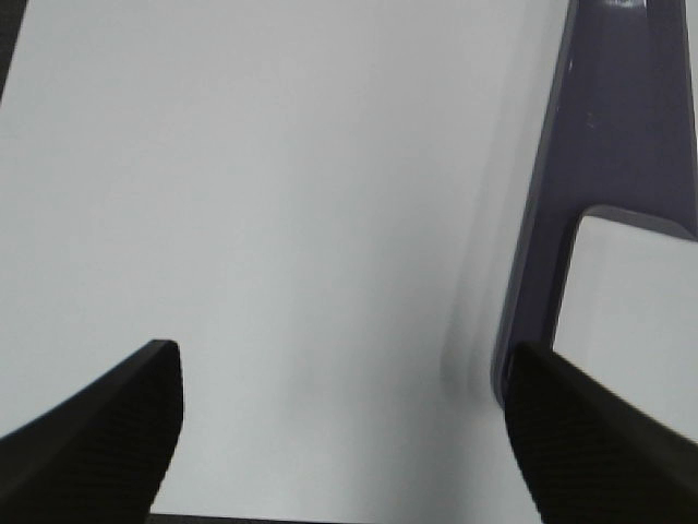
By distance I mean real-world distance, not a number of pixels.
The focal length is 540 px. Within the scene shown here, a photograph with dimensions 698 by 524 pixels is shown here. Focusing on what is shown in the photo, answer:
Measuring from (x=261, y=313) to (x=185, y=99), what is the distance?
155 mm

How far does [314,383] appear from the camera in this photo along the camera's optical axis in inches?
13.28

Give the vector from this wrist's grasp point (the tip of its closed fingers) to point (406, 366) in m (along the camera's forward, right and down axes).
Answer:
(0.220, 0.038, 0.049)

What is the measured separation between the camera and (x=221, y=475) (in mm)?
326

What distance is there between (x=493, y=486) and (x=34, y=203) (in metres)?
0.340

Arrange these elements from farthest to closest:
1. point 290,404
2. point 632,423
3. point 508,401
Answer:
point 290,404, point 508,401, point 632,423

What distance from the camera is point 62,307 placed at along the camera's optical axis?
341mm

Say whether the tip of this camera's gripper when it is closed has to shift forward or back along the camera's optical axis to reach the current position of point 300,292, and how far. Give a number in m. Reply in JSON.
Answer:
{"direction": "forward", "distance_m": 0.226}

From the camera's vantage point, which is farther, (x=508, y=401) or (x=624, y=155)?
(x=624, y=155)

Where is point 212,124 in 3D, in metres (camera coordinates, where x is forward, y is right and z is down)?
(0.366, -0.091, -0.077)

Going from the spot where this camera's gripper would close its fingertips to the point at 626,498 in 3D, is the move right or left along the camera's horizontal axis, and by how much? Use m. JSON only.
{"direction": "right", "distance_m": 0.040}

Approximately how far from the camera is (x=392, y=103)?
1.222ft

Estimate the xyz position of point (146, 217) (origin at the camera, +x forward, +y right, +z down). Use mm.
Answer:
(353, -131, -13)

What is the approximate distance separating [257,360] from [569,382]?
10.41 inches

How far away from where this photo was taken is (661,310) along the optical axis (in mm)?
352

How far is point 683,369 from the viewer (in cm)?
34.6

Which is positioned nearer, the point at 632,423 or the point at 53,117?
the point at 632,423

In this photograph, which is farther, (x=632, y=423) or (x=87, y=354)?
(x=87, y=354)

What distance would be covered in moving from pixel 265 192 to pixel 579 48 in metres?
0.236

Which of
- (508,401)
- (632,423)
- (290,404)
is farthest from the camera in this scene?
(290,404)

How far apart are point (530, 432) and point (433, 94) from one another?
0.984ft

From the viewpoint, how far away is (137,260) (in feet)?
1.142

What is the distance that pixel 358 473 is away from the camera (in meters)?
0.329

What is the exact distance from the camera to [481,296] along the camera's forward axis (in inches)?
13.78

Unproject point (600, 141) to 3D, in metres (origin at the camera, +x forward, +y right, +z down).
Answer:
(0.364, 0.170, -0.065)

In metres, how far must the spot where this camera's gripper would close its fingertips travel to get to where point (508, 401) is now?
0.037

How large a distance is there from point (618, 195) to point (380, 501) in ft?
0.818
